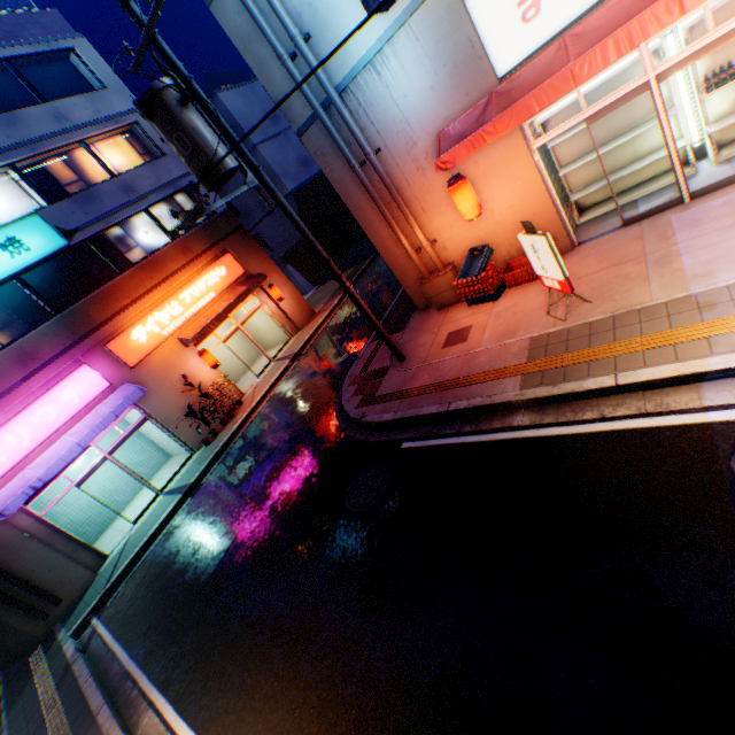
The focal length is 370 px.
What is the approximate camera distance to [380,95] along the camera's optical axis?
311 inches

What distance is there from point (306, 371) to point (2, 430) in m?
9.38

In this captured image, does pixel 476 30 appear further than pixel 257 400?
No

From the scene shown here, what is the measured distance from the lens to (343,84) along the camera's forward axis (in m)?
8.02

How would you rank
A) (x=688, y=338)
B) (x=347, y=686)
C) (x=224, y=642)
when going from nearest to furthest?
1. (x=347, y=686)
2. (x=688, y=338)
3. (x=224, y=642)

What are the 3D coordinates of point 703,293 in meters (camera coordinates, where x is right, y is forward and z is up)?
(4.87, 5.33, 1.07)

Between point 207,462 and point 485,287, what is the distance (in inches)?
436

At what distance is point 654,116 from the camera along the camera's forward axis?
7781mm

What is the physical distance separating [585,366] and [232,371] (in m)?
17.9

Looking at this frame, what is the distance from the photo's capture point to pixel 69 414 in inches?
478

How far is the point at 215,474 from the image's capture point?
12484 mm

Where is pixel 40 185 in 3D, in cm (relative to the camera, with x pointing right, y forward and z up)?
(-1193, 1342, 665)

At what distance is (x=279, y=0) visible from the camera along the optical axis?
7457 millimetres

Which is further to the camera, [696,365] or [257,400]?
[257,400]

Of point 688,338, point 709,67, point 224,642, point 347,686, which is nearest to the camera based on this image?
point 347,686

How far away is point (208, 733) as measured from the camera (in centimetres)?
524

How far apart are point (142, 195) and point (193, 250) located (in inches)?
108

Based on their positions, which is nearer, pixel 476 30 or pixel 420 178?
pixel 476 30

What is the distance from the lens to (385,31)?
23.4ft

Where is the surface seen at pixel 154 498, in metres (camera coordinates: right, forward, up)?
(-7.92, 13.66, -4.89)

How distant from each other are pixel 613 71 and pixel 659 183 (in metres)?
2.53

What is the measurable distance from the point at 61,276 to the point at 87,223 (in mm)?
2191

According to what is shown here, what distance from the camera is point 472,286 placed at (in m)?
9.01
